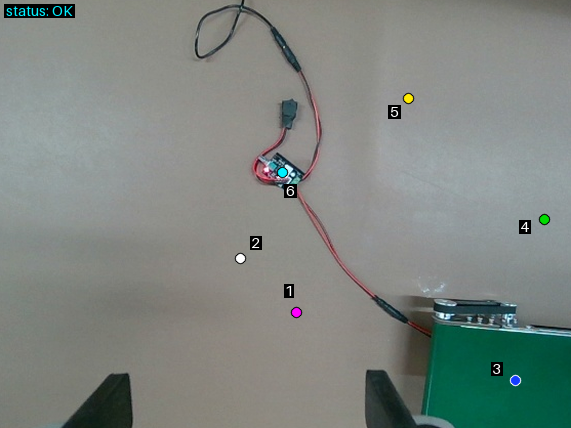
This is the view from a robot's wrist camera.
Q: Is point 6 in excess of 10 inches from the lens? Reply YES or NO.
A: YES
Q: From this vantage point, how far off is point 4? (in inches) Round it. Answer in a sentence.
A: Point 4 sits about 22 inches away.
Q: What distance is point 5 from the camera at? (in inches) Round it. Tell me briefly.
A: Depth: 22 inches.
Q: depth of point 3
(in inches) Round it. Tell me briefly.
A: Roughly 20 inches.
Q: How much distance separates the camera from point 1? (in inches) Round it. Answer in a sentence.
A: It's roughly 22 inches from the lens.
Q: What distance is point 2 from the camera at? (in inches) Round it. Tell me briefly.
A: 22 inches, roughly.
